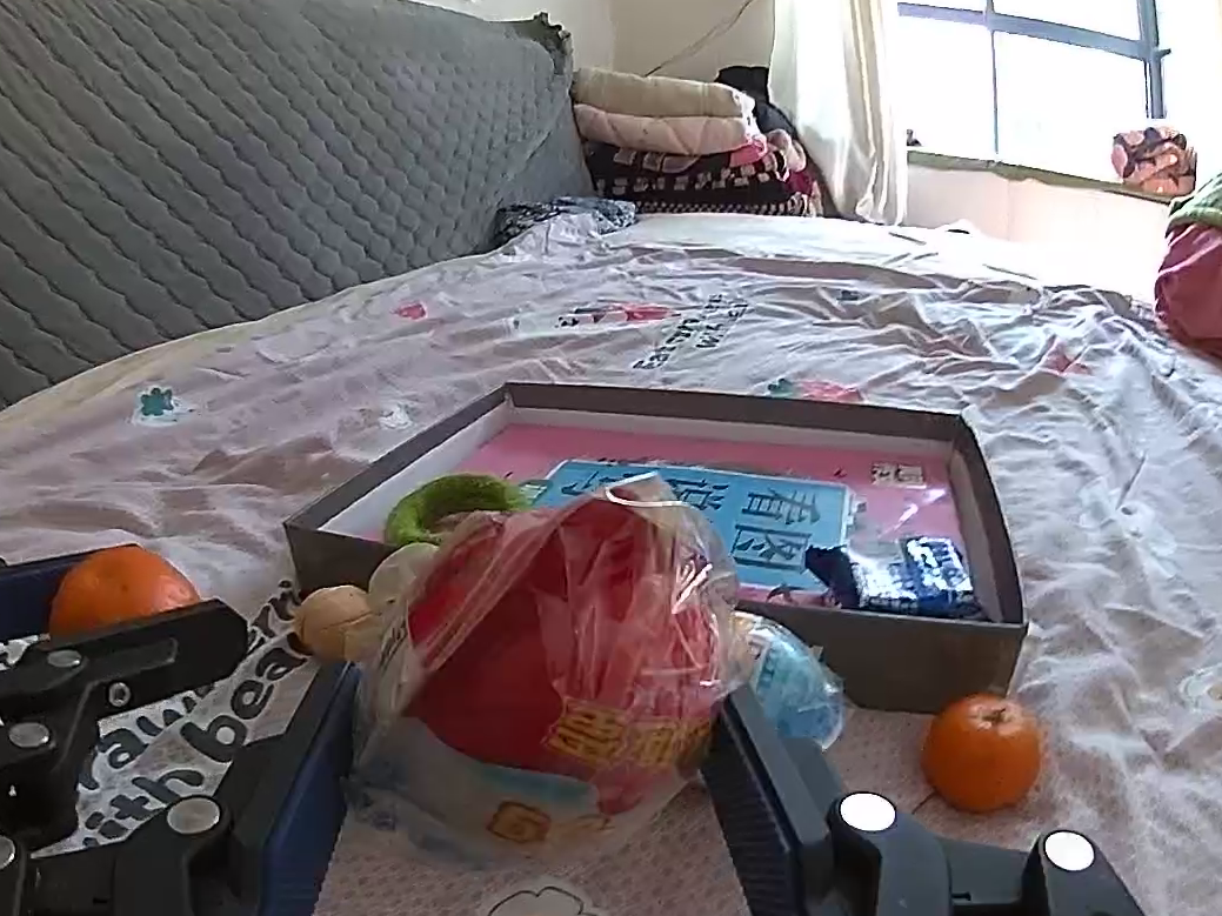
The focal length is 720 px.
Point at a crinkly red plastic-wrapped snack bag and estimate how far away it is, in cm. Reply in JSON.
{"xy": [549, 680], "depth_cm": 9.3}
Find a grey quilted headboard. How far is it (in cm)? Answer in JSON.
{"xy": [7, 181], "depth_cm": 60.0}
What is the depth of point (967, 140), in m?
2.677
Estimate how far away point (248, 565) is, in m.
0.347
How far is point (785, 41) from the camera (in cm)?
224.7
